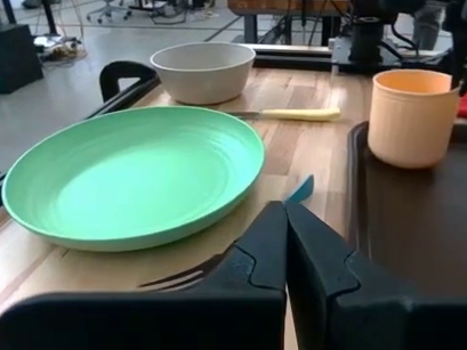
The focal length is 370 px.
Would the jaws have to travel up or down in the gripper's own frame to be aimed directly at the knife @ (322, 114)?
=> Down
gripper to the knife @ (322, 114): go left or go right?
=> Right
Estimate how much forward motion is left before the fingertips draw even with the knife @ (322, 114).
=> 0.414 m
